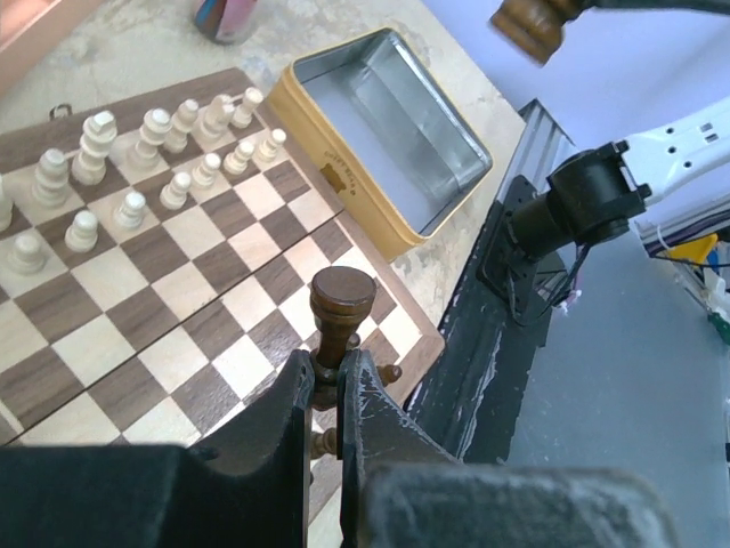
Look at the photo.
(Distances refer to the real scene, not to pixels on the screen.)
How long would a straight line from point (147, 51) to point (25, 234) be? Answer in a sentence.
I get 19.4 centimeters.
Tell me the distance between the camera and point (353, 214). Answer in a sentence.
It's about 41.9 centimeters away.
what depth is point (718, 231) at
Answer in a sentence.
It's about 75.0 centimeters away.
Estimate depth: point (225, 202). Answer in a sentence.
Its depth is about 34.0 centimeters.
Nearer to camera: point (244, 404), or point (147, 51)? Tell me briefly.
Point (244, 404), by the look of it.
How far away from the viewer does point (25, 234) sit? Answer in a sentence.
That's 26.0 centimeters.
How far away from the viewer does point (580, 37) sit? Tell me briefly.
Close to 67.5 centimeters.
